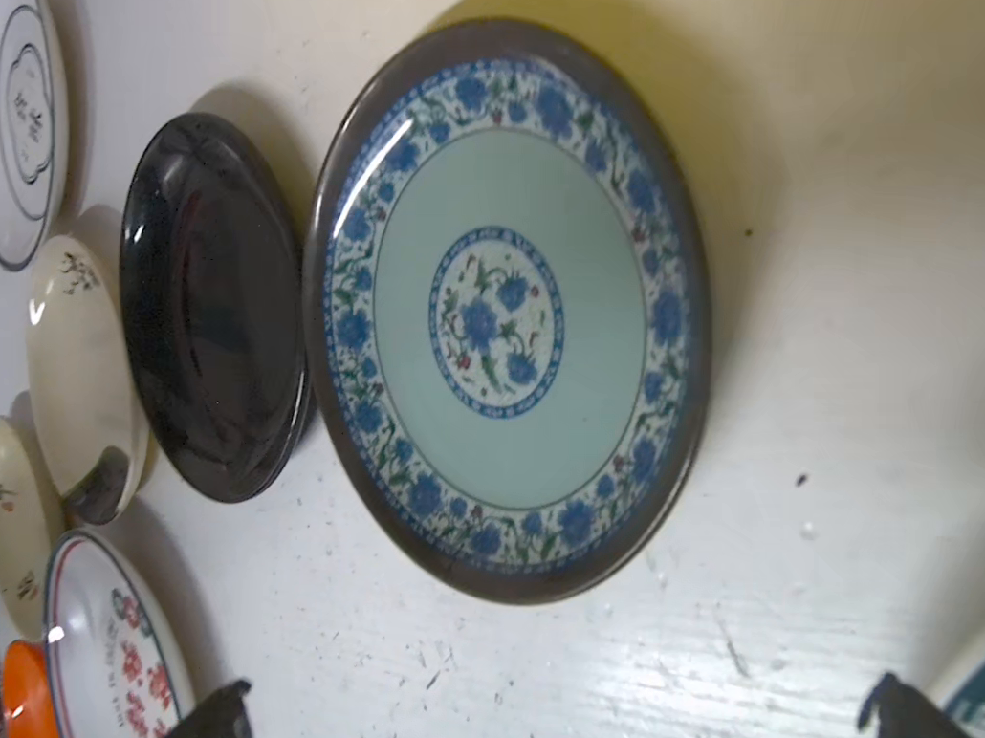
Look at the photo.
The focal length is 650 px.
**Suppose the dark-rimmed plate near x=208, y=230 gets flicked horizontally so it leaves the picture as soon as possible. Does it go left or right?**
left

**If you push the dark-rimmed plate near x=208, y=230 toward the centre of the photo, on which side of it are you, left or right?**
left

